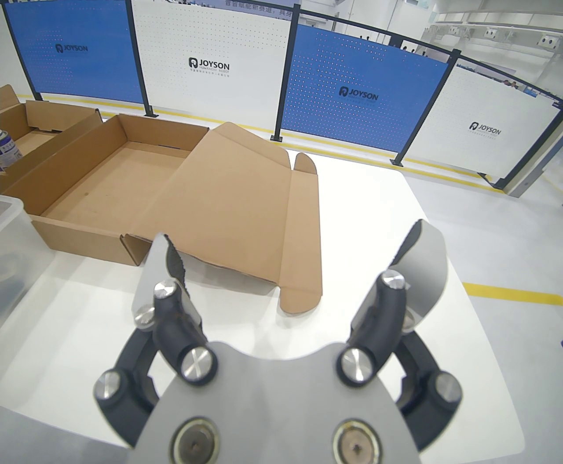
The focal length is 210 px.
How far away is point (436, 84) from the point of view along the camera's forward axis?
6.262 feet

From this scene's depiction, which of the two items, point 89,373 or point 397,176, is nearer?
point 89,373

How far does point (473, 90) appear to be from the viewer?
1886mm

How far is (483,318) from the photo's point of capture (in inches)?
47.80

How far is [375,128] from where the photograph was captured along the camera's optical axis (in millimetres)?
2273

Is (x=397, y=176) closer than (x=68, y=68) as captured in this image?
Yes

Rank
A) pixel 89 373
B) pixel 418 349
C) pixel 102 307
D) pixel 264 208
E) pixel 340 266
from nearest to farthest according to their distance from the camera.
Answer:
pixel 418 349 → pixel 89 373 → pixel 102 307 → pixel 340 266 → pixel 264 208

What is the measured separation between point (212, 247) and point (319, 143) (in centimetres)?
248.7

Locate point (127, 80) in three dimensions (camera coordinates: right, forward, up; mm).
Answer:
(-1666, 2129, 1549)

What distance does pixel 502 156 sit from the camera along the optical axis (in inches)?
90.00

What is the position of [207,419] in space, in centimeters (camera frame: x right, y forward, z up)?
(-1.8, 4.8, -4.8)

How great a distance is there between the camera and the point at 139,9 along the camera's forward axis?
1689 mm

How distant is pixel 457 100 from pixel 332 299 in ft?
8.873

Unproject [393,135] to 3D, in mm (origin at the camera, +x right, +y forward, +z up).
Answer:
(1242, 2311, 977)

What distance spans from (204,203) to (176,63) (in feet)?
8.145

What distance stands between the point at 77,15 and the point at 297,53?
216.3 centimetres

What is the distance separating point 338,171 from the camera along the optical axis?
1.814 feet

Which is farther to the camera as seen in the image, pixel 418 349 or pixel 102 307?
pixel 102 307

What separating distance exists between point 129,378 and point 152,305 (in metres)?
0.025

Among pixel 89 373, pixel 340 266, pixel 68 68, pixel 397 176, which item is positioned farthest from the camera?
pixel 68 68

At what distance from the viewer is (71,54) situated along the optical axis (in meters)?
1.940

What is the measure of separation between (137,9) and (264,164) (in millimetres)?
2522

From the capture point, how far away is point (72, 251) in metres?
0.280
